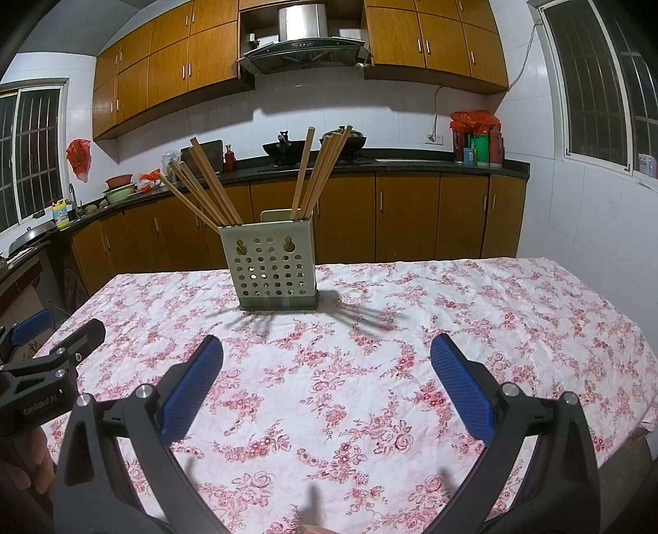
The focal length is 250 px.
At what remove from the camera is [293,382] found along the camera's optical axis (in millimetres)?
261

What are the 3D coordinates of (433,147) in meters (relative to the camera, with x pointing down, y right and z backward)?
(-1.003, 0.878, -1.798)

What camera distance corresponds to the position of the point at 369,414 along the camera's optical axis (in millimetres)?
217

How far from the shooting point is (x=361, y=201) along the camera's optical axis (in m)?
1.475

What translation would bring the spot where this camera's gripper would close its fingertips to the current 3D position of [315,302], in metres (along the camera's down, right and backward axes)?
(0.018, -0.020, -0.262)

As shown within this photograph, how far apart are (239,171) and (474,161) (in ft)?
5.880

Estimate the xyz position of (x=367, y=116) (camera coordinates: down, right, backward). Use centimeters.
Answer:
(-120.1, 31.9, -172.2)

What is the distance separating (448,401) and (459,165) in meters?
1.636

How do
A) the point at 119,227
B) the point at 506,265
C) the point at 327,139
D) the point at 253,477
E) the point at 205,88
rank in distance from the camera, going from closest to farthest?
1. the point at 253,477
2. the point at 327,139
3. the point at 506,265
4. the point at 205,88
5. the point at 119,227

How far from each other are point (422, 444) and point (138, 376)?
35.0cm

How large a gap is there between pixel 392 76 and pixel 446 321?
1.960m

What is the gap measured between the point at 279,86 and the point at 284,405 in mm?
2147

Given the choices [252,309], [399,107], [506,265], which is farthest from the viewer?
[399,107]

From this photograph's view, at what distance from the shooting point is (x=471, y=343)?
28.6 cm

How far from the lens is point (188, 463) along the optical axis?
0.516 ft

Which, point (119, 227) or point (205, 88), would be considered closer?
point (205, 88)

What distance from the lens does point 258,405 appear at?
231mm

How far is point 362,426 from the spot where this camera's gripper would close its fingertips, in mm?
141

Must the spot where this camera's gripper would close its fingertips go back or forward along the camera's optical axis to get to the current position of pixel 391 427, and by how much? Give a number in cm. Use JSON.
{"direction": "forward", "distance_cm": 7.1}

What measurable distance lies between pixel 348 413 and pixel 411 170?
1.455 m

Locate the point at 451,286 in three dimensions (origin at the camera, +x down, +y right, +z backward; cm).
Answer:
(3.5, 22.7, -42.4)

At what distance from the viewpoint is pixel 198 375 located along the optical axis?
83 mm

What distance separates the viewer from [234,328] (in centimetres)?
35.1

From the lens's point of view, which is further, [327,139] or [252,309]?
[252,309]

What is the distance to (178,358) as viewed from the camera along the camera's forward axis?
11.37 inches

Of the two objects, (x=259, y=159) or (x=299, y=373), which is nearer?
(x=299, y=373)

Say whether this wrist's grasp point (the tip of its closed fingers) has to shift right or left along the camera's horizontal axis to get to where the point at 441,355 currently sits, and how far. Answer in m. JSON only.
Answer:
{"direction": "right", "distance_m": 0.049}
